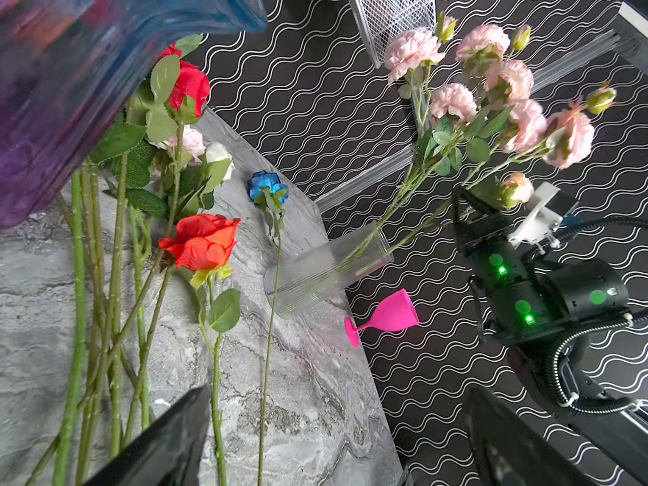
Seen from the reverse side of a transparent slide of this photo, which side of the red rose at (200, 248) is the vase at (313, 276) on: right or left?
left
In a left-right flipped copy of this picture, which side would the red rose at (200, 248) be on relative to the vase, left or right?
right
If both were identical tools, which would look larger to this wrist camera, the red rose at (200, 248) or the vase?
the red rose
